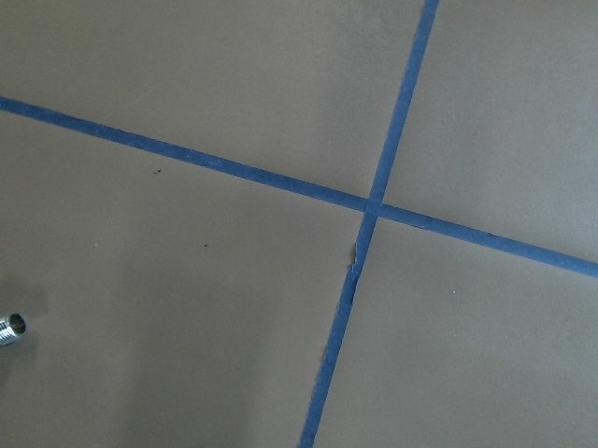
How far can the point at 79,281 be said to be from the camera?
316 mm

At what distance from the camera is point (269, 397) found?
31.2 cm

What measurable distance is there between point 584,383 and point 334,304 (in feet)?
0.624

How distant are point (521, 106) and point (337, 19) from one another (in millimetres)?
151

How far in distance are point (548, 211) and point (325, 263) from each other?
168mm

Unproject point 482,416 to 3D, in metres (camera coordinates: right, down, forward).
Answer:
(0.131, 0.140, 0.311)

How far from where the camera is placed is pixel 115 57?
0.323 metres

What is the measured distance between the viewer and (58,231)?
31.8 cm

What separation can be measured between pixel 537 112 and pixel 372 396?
0.241 m

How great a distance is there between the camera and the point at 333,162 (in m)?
0.319

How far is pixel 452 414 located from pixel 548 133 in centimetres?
21.8

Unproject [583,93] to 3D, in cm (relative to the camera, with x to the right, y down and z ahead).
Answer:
(21.0, -9.6, 32.0)

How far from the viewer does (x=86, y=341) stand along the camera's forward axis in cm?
31.4

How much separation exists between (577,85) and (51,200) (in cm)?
39.9

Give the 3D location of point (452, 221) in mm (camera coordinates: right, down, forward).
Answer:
(112, -1, 316)

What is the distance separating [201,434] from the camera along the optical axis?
311mm

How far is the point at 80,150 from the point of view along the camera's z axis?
1.050 feet

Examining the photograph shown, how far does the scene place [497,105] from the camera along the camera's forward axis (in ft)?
1.048
